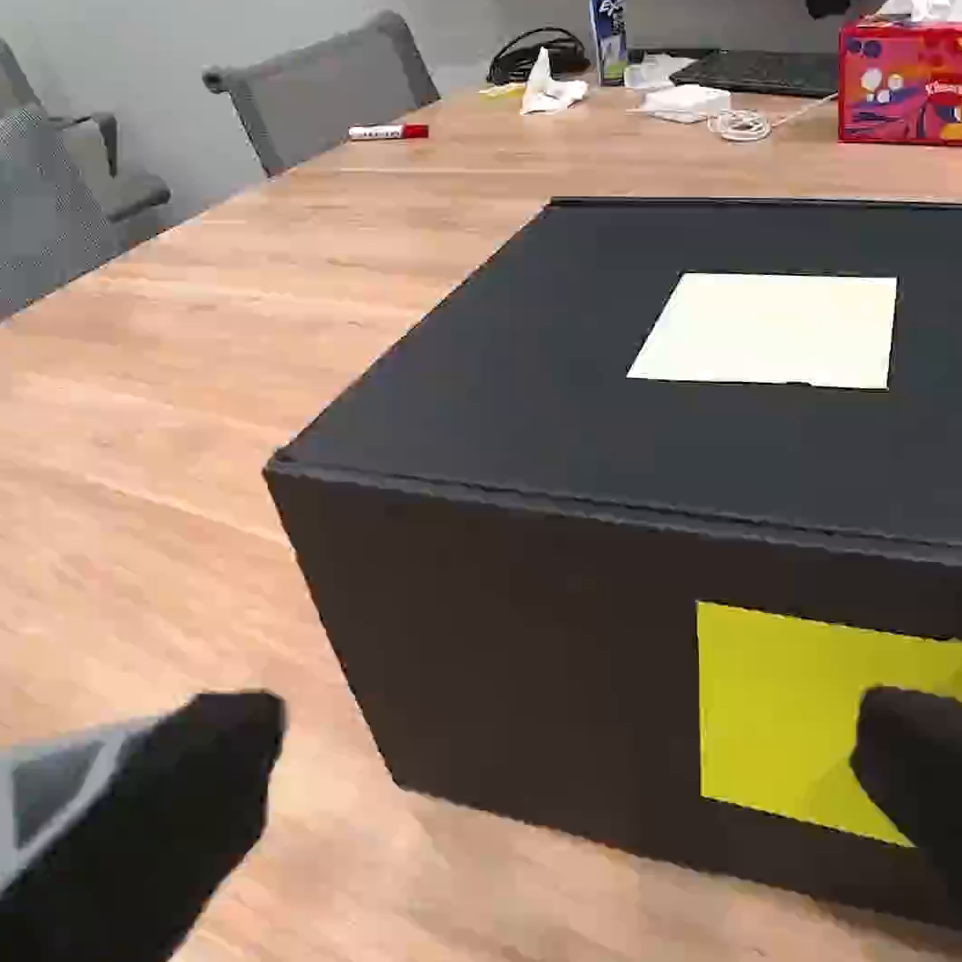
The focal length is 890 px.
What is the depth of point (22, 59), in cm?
232.0
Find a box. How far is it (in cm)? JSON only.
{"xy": [530, 618], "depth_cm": 24.6}
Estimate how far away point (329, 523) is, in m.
0.253
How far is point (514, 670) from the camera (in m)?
0.263
